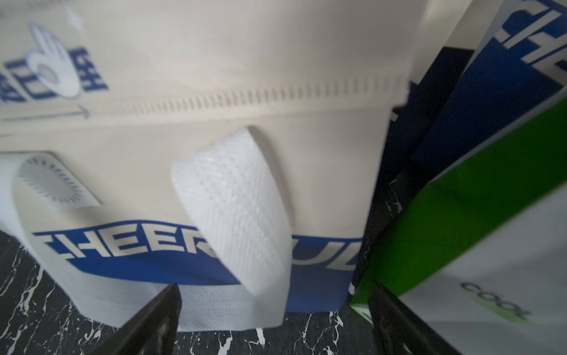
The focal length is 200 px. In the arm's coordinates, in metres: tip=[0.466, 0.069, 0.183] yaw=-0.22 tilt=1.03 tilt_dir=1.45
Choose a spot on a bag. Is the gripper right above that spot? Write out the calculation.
Bag: at (133, 84)
Going straight down, the gripper lands at: (298, 305)
Offset right in the picture ≈ -0.029 m
Offset up in the picture ≈ 0.044 m
Picture right, in the arm's axes = (cos(yaw), sin(yaw)) = (cos(-0.22), sin(-0.22)) = (0.976, -0.218)
Picture up, in the arm's axes = (-sin(yaw), cos(yaw)) = (0.218, 0.976)
Move = offset right × picture right + offset up × picture up = -0.029 × (0.976, -0.218) + 0.044 × (0.218, 0.976) = (-0.019, 0.049) m
Goal = tip + move = (0.466, 0.069) + (-0.019, 0.049) = (0.447, 0.118) m
Distance to move = √((-0.019)² + 0.049²) = 0.053 m
Lined up (within 0.02 m)? 0.053 ≥ 0.02, so no
